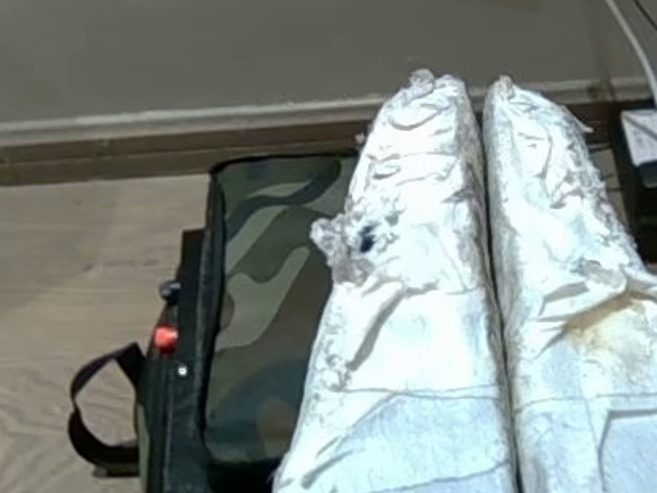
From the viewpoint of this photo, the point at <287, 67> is 993 mm away.
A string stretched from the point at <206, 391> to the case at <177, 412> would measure 40 mm.
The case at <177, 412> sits 716 mm from the camera.
